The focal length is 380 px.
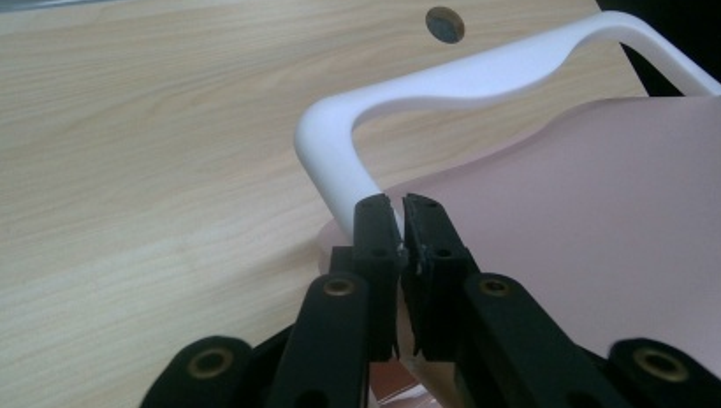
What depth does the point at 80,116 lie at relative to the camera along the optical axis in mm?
304

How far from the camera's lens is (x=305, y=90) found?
0.364 meters

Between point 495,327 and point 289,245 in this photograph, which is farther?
point 289,245

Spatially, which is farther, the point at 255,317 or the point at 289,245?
the point at 289,245

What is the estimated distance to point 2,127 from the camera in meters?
0.287

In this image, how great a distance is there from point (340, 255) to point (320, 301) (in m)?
0.022

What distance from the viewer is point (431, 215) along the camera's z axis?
0.097 m

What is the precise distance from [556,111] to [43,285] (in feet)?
1.696

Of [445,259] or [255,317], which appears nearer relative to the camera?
[445,259]

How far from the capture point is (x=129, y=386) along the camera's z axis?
0.270m

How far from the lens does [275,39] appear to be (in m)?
0.369

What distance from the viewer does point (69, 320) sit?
27.0 cm

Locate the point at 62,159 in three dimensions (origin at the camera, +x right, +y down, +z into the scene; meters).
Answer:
(-0.231, -0.035, 0.293)

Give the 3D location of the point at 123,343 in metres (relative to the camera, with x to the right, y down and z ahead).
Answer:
(-0.172, 0.102, 0.275)

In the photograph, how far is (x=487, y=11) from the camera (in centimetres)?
45.3

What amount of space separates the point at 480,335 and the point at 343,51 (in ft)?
1.209

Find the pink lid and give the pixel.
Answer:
[586,238]

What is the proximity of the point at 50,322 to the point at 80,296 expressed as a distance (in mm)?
24
